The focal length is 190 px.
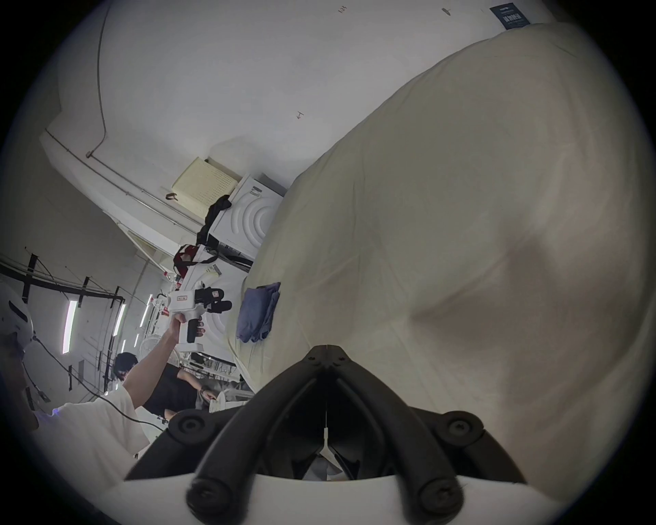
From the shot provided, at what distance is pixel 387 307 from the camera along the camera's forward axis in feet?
0.685

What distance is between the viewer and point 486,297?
0.411 feet

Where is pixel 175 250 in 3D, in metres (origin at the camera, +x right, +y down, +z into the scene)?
(-1.704, -0.144, 1.724)

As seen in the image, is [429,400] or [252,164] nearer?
[429,400]

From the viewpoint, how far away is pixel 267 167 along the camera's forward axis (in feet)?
4.382

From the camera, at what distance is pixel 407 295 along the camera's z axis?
0.638 ft

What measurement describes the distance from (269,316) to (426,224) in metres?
0.414

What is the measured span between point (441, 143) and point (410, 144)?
3.27 inches

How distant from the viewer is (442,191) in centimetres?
20.9

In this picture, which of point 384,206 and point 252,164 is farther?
point 252,164

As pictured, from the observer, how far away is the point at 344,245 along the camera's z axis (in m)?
0.344

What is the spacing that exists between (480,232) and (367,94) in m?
0.964

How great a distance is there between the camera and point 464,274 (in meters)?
0.151

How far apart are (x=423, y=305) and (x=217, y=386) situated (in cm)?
140.4

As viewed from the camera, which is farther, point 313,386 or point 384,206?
point 384,206

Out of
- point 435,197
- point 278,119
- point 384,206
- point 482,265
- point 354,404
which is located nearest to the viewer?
point 354,404

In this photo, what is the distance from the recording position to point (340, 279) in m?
0.306

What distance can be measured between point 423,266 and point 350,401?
16.7cm

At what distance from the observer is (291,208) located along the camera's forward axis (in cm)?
86.5

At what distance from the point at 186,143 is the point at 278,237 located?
1.416 m

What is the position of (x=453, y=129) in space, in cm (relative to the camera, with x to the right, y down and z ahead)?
(20.7, -22.1, 22.6)

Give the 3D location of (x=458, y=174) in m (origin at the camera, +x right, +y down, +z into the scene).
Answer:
(0.166, -0.112, 0.195)

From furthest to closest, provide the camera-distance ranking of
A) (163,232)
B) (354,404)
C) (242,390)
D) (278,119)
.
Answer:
1. (163,232)
2. (278,119)
3. (242,390)
4. (354,404)
